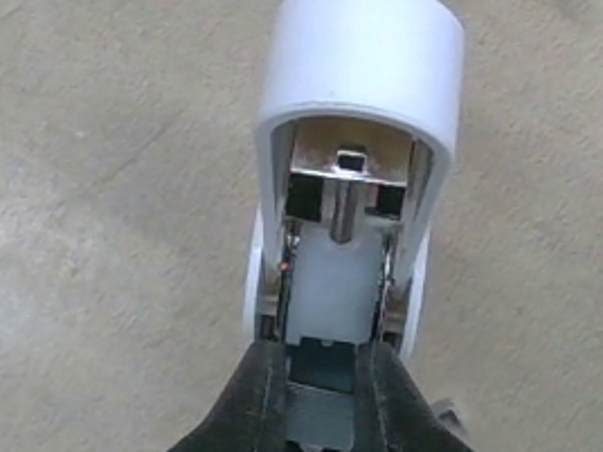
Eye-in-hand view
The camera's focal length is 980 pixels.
### Give me the range from the camera to point (223, 52). In cm, please.
Relative to the camera, point (223, 52) sits at a depth of 17.0 cm.

### So how far away from us is point (12, 351) in this picture? In cm, please.
Point (12, 351) is at a depth of 18.0 cm.

### Say which is more distant from the camera: point (556, 378) or point (390, 421).
For point (556, 378) versus point (390, 421), the deeper object is point (556, 378).

### Along the camera's optical axis, how much farther is point (52, 365) than point (412, 219)? In cm, please.
Point (52, 365) is farther from the camera than point (412, 219) by 5.8 cm.

